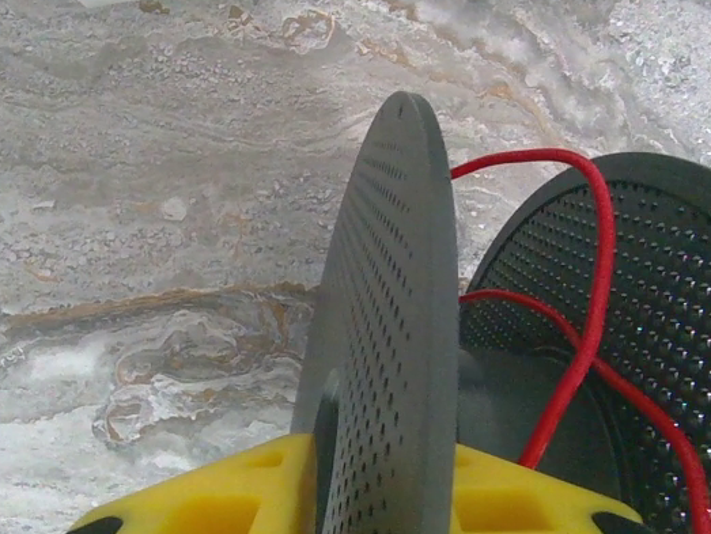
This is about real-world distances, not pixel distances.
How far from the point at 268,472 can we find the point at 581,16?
0.780 feet

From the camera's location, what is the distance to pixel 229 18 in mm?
217

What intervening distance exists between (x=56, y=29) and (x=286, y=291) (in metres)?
0.143

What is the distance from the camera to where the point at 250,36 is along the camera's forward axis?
21.9cm

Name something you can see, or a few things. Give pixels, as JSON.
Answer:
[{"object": "red cable", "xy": [604, 254]}]

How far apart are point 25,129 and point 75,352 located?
9.7 cm

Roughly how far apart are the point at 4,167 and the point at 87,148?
35 millimetres

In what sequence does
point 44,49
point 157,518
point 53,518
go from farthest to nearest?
point 53,518, point 44,49, point 157,518

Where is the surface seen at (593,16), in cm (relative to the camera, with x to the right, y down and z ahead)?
(10.5, -11.0, 23.3)

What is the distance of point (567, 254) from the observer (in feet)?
0.569

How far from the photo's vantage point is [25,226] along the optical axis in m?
0.221

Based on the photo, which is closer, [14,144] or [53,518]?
[14,144]

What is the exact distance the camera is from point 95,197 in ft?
0.728

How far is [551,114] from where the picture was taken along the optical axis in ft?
0.782

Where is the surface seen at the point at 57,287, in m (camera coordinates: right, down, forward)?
(-0.128, 0.009, 0.226)

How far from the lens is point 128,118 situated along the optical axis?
0.717 ft

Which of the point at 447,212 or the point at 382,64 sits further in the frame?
the point at 382,64

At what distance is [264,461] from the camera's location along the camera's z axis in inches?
3.12
